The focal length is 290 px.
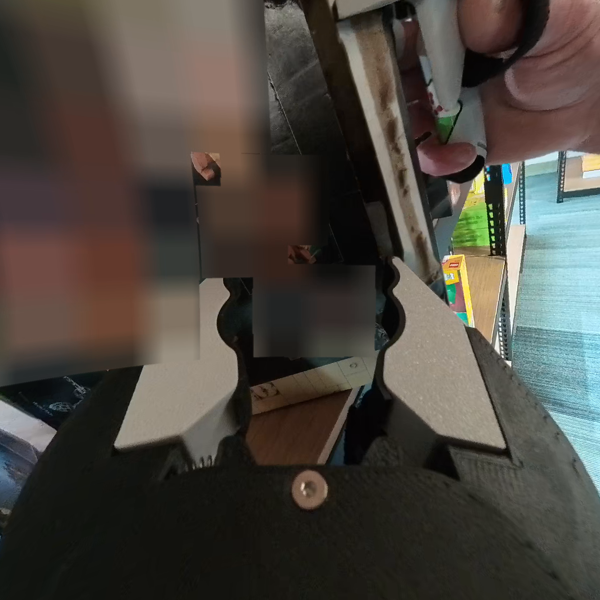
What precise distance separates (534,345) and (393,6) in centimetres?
172.6

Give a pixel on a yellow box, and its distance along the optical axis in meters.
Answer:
[457,279], 0.679 meters

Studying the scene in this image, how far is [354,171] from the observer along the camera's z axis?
0.380 ft

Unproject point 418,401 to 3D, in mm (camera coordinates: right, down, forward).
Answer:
(28, 24, 67)

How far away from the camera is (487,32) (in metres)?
0.111

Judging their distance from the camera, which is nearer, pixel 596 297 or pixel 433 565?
pixel 433 565

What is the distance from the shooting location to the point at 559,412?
113.8cm

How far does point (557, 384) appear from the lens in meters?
1.211

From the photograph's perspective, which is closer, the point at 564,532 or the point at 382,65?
the point at 564,532

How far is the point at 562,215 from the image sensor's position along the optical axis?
1999 mm

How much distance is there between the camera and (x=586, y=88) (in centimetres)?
14.2

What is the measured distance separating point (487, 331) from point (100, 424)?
0.921 metres

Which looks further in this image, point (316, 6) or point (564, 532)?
point (316, 6)

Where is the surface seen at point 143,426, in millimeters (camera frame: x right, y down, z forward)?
(-33, 27, 65)

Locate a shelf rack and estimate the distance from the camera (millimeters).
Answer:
[496, 227], 931 millimeters

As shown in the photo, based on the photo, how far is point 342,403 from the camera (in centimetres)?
20.7

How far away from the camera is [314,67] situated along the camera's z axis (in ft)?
0.330

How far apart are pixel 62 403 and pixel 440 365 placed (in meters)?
0.242

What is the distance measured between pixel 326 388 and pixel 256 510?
0.548 feet
